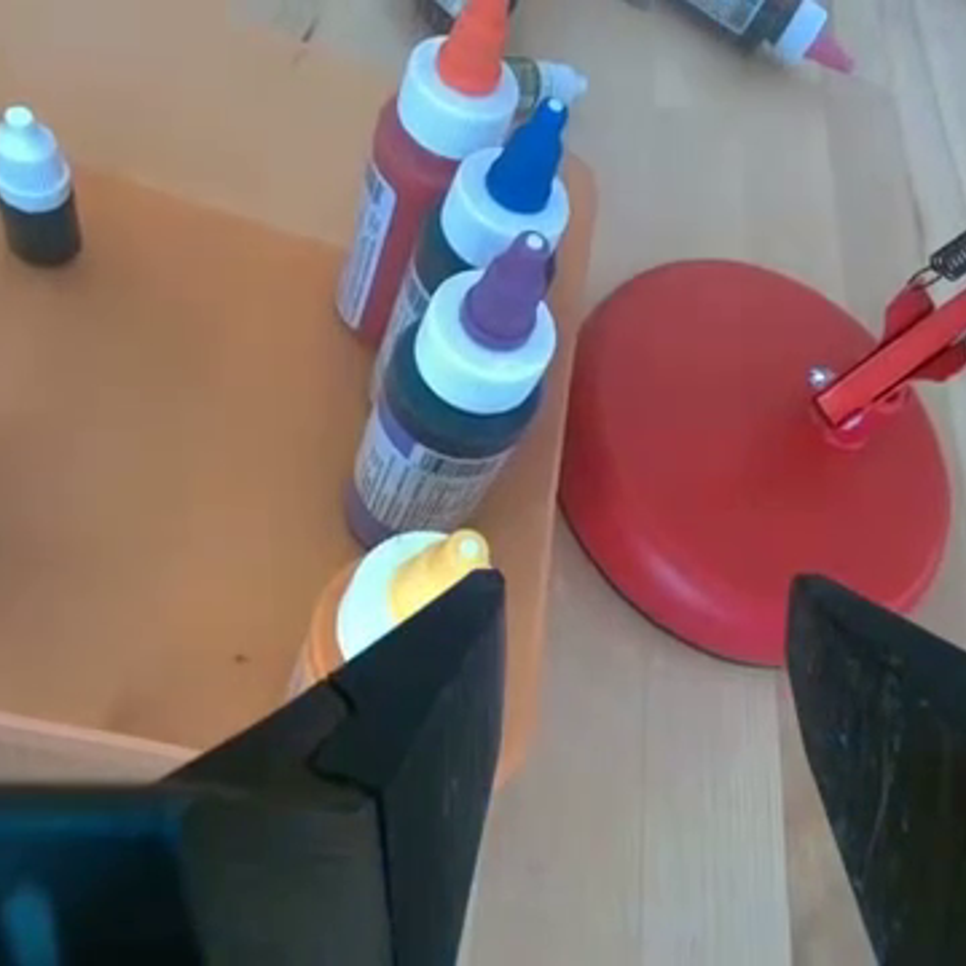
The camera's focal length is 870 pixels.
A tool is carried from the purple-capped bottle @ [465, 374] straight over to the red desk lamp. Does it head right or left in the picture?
right

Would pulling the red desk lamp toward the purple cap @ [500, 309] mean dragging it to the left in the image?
yes

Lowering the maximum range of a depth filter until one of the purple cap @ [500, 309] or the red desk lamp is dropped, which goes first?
the red desk lamp

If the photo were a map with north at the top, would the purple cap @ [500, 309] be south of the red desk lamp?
no

